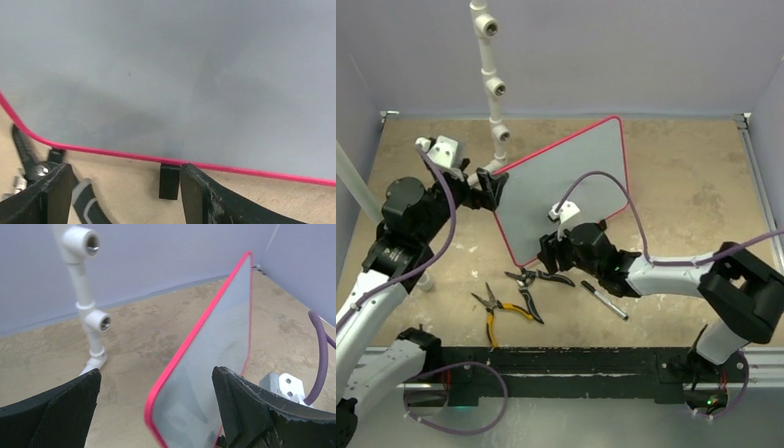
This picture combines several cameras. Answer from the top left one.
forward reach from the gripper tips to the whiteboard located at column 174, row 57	2 centimetres
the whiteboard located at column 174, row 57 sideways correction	2 centimetres right
